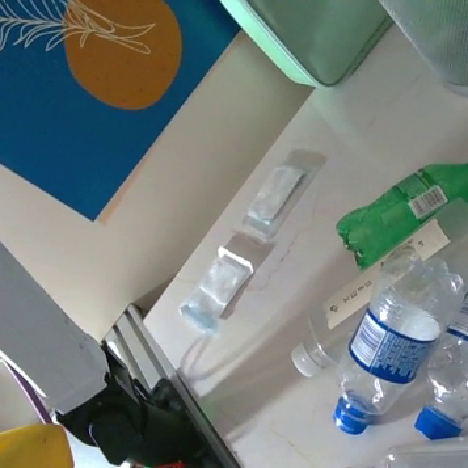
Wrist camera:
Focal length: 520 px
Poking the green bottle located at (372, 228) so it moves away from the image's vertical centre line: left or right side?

Left.

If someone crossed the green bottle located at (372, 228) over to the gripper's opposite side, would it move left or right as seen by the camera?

Left.

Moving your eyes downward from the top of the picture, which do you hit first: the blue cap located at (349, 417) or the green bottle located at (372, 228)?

The green bottle.

